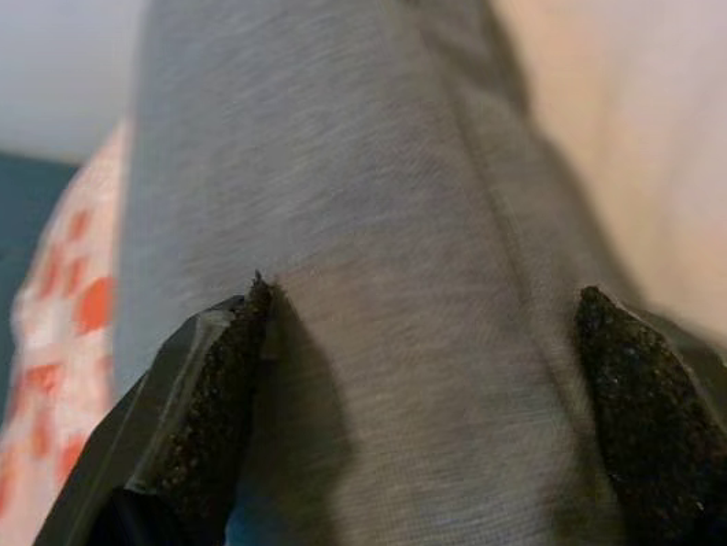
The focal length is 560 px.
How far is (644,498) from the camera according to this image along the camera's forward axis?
3.23 inches

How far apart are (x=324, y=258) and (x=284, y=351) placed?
19mm

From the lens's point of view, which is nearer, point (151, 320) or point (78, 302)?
point (151, 320)

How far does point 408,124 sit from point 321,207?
0.079ft

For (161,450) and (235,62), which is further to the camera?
(235,62)

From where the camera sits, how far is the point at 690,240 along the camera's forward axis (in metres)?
0.113

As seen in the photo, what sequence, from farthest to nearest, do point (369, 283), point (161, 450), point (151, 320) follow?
point (151, 320)
point (369, 283)
point (161, 450)

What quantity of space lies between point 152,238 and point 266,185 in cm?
3.8

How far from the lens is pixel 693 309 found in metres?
0.112

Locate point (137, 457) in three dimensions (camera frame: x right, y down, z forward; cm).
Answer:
(-2.8, 2.3, 6.9)

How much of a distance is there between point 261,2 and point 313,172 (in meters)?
0.055

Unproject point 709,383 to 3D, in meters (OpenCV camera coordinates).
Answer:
(0.047, 0.015, 0.074)

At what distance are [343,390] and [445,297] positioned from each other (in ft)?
0.081

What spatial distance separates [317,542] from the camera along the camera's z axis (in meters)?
0.091

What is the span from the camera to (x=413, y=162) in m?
0.106

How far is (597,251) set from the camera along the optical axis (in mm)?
117

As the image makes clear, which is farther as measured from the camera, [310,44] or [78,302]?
[78,302]

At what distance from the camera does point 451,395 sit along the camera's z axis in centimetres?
9.4

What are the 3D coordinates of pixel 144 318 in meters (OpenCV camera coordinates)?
(-0.052, 0.011, 0.131)

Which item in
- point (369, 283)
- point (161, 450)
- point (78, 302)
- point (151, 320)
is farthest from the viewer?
point (78, 302)

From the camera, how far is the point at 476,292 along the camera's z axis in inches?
3.97

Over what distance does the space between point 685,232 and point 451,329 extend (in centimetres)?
5.7

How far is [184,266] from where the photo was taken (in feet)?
0.416
